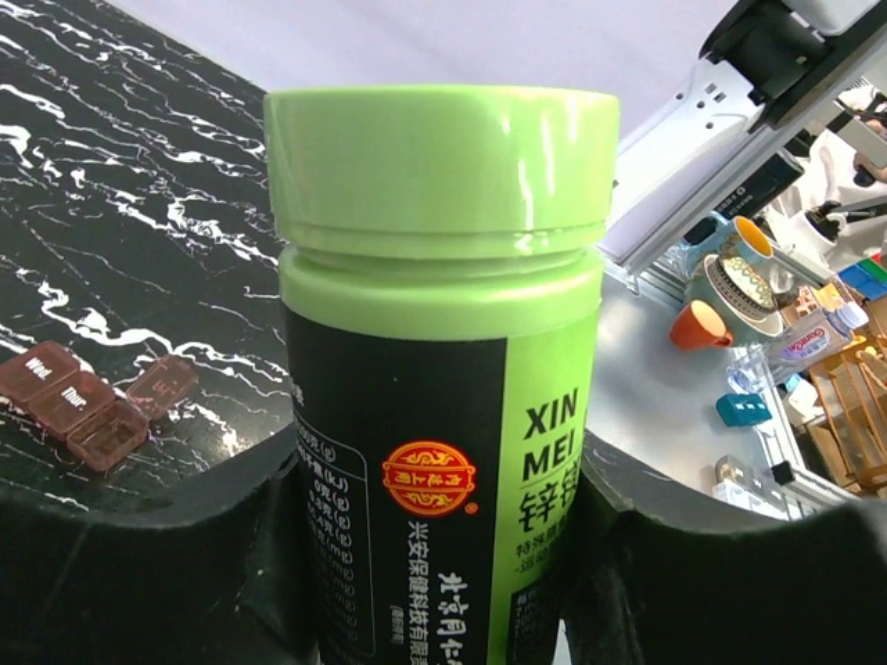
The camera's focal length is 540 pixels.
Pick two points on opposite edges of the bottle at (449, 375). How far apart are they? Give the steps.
Real span ≈ 4.6 cm
Edges: (291, 375), (589, 375)
Span in the image = 589 - 291 = 298 px
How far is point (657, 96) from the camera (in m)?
0.67
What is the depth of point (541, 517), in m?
0.09
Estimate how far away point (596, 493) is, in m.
0.09
